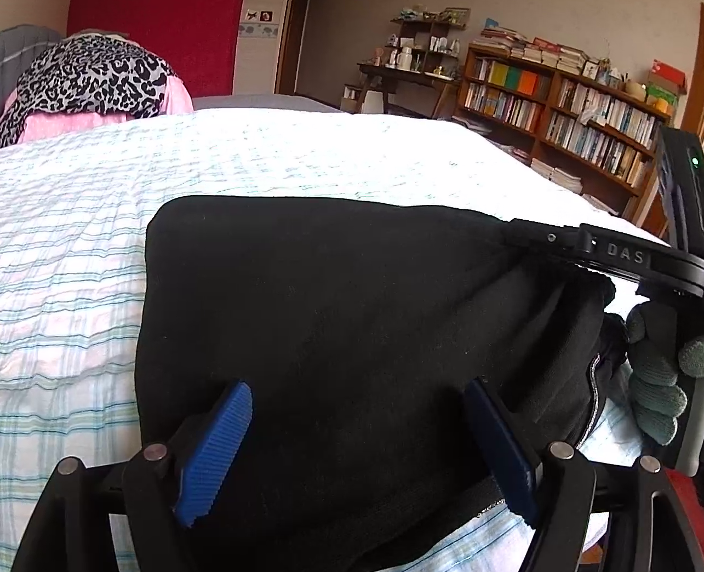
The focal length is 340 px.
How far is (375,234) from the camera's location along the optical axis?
18.5 centimetres

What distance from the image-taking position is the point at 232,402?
9.4 cm

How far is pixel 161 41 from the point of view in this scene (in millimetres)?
2124

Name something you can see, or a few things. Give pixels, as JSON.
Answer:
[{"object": "checked bed", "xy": [33, 282]}]

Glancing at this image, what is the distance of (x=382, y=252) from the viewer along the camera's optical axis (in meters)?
0.17

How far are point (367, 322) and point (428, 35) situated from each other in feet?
11.17

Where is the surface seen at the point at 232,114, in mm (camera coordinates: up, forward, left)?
(342, 580, 239)

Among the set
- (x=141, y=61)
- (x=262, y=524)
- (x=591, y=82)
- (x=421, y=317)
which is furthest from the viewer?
(x=591, y=82)

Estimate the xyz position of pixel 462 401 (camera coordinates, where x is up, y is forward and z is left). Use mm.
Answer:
(-45, 120, -42)

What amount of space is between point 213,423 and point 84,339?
13.8 cm

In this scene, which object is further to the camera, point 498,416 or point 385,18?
point 385,18

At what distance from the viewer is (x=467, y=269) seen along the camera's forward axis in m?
0.17

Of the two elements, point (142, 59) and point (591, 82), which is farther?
point (591, 82)

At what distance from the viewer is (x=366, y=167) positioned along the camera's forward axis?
47.1cm

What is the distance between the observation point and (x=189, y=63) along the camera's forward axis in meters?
2.41

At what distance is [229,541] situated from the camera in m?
0.08

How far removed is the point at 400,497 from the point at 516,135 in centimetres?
255.9

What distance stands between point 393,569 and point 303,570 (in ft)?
0.11
